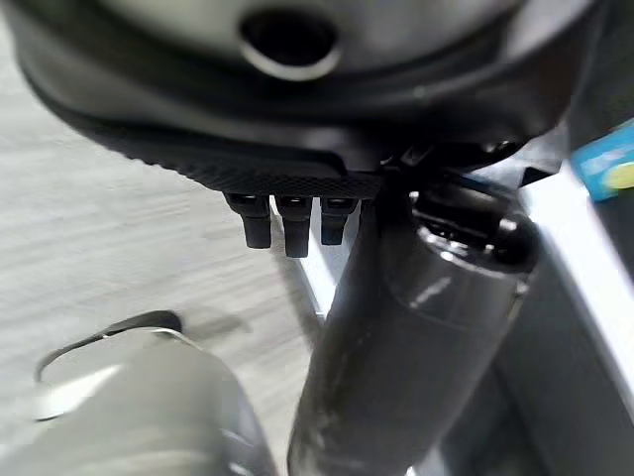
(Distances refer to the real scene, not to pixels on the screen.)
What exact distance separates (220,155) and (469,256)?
5.7 centimetres

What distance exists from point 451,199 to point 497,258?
0.055 feet

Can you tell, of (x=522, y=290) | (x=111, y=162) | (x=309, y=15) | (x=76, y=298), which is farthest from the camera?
(x=111, y=162)

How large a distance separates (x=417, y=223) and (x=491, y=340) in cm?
3.5

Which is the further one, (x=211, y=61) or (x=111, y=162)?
(x=111, y=162)

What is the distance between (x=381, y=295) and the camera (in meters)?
0.07

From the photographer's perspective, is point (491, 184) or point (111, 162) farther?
point (111, 162)

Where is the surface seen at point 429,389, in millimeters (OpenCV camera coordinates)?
(25, 36, 77)

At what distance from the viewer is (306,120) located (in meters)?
0.05

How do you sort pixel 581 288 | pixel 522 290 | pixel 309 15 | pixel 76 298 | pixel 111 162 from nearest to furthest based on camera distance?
pixel 309 15
pixel 522 290
pixel 581 288
pixel 76 298
pixel 111 162

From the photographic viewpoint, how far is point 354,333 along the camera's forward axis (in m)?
0.08

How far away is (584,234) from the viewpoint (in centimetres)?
28.6

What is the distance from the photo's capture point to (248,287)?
0.61 m

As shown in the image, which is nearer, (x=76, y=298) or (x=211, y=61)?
(x=211, y=61)

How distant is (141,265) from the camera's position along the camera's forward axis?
536mm

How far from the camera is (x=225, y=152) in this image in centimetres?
6.2

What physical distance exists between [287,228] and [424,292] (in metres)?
0.10

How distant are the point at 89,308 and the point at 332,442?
0.55m

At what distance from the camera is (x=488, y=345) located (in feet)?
0.24

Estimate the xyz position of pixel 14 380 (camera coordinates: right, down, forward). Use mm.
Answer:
(-453, 187, 421)

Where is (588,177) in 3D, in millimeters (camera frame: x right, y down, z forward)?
(256, -72, 298)

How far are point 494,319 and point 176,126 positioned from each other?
7.7 centimetres

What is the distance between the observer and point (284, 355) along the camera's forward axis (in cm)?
60.9
